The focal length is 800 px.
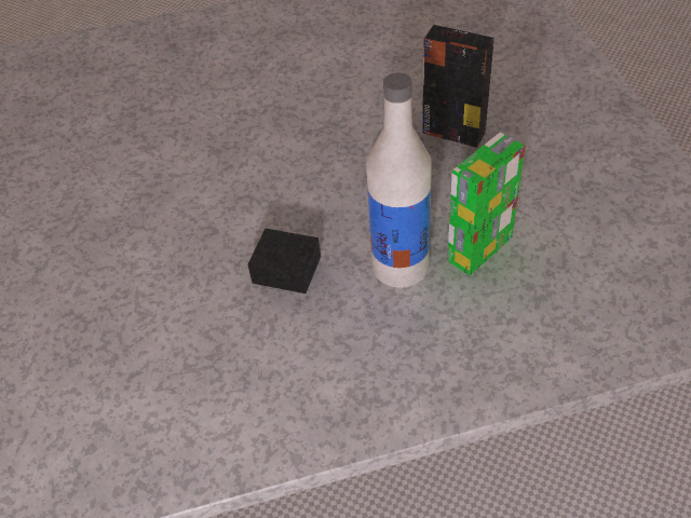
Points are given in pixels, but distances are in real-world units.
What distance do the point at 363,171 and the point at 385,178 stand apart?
0.959ft

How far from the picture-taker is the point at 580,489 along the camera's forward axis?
64.29 inches

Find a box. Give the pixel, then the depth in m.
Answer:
(484, 202), 0.956 m

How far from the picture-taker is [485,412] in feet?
2.995

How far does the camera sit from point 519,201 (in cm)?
112.8

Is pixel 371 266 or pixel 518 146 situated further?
pixel 371 266

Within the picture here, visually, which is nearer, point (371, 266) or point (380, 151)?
point (380, 151)

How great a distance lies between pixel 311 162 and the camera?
120.8 centimetres

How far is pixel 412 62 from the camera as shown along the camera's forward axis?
4.451 ft

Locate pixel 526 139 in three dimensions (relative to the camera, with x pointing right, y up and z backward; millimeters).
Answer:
(277, 183, -1212)

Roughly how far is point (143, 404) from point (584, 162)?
0.708m

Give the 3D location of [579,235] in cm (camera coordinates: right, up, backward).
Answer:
(31.9, 3.2, -107.9)

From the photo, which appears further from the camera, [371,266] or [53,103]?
[53,103]

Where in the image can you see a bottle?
(398,192)

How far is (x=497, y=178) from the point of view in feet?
3.110

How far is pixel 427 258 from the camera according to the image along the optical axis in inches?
40.47

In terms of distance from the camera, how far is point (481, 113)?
1.160m

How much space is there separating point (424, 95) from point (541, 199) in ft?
0.758

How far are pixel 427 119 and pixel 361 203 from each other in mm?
179
